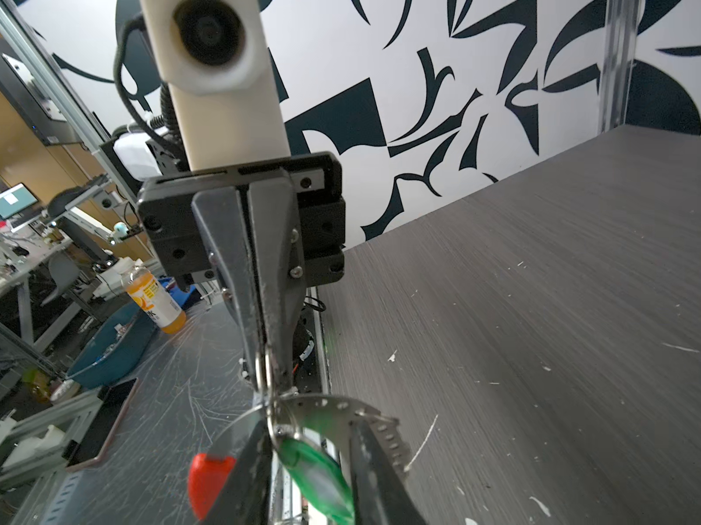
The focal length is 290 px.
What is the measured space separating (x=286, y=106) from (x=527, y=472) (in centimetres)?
64.9

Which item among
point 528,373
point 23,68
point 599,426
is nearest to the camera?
point 599,426

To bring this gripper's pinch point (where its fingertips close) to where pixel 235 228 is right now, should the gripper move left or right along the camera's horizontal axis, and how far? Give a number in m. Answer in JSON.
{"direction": "left", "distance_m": 0.034}

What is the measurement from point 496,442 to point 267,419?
1.055 feet

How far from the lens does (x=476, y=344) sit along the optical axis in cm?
41.6

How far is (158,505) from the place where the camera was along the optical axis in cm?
36.8

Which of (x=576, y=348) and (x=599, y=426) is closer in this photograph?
(x=599, y=426)

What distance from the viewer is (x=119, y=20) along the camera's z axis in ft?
1.564

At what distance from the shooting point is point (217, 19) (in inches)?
3.42

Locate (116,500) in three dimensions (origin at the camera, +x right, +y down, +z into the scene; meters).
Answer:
(-0.348, 0.333, 0.392)

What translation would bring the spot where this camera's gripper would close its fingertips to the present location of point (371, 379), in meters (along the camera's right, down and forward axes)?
(0.040, 0.105, 0.332)

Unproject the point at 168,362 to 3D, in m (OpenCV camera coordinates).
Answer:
(-0.401, 0.206, 0.600)

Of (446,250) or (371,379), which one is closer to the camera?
(371,379)

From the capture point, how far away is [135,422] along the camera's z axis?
1.635 ft

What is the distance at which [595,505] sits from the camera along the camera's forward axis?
271 millimetres

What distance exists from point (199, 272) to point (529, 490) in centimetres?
33.7

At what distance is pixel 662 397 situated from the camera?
1.039 ft

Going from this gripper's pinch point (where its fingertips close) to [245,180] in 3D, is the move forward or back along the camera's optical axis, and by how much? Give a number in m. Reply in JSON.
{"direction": "forward", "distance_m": 0.037}

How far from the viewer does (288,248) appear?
11.9cm

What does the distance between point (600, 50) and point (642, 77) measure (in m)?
0.092

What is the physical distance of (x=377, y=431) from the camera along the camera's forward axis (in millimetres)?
102

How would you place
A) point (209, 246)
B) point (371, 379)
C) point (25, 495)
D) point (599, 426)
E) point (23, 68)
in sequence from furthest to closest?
point (23, 68) > point (25, 495) > point (371, 379) > point (599, 426) > point (209, 246)

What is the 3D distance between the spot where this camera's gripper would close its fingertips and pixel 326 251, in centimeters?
9.7

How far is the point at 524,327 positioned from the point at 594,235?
0.200m

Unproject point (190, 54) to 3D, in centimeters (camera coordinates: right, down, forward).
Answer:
(-5.2, -6.3, 9.0)

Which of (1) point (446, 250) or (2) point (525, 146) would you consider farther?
(2) point (525, 146)
